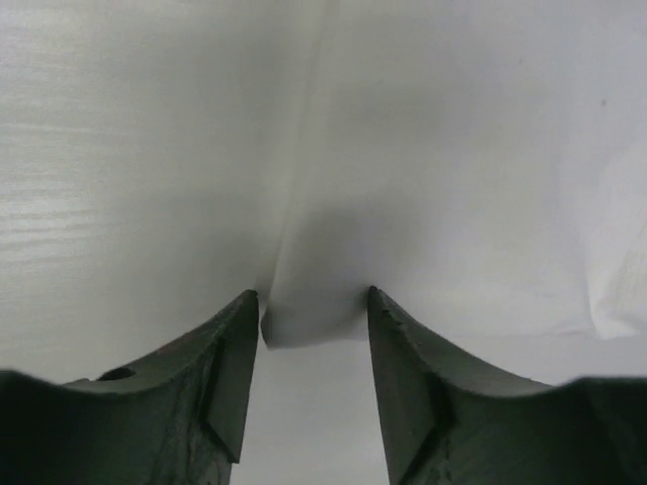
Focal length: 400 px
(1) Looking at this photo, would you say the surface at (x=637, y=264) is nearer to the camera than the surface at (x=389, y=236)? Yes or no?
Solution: no
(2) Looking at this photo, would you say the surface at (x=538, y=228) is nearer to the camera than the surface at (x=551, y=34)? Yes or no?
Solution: no
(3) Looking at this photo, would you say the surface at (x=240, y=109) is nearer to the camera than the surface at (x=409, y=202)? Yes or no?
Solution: yes
